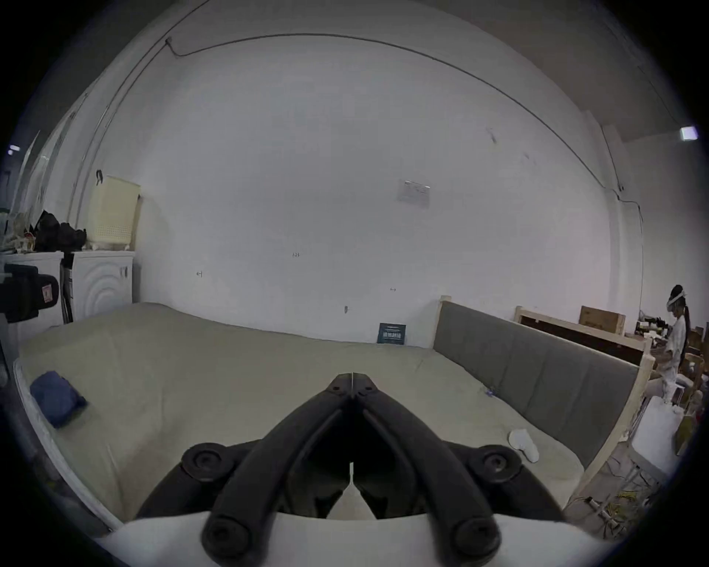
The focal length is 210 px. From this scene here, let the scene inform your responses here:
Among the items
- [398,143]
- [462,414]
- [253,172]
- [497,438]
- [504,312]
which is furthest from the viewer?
[504,312]

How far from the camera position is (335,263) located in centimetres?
122.6

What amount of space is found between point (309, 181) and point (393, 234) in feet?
2.006

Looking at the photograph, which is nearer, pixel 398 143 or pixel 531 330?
pixel 531 330

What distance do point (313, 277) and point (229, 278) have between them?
21.08 inches

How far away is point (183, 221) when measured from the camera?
107.1 centimetres

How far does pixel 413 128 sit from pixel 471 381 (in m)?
1.604

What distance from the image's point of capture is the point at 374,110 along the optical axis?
116.3cm

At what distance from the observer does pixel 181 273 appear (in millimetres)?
1098

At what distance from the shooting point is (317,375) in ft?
2.441

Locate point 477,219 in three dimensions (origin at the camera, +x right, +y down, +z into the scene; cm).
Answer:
(89.7, -47.2, 132.4)

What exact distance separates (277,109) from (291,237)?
0.975 m

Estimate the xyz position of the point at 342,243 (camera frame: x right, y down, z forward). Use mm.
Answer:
(-74, -239, 1222)

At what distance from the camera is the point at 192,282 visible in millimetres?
1114

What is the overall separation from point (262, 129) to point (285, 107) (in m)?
0.238

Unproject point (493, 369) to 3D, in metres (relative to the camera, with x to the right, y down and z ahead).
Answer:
(0.554, 0.342, 0.674)

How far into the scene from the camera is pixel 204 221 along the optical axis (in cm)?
109.6

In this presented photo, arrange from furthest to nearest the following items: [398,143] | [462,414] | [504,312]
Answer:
[504,312] > [398,143] > [462,414]

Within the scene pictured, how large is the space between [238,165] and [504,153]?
7.049 feet

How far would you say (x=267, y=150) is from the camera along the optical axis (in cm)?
110.6

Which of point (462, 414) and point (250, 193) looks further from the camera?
point (250, 193)

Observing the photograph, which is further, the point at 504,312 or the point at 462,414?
the point at 504,312

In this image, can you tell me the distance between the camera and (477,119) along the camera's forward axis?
1.264 m
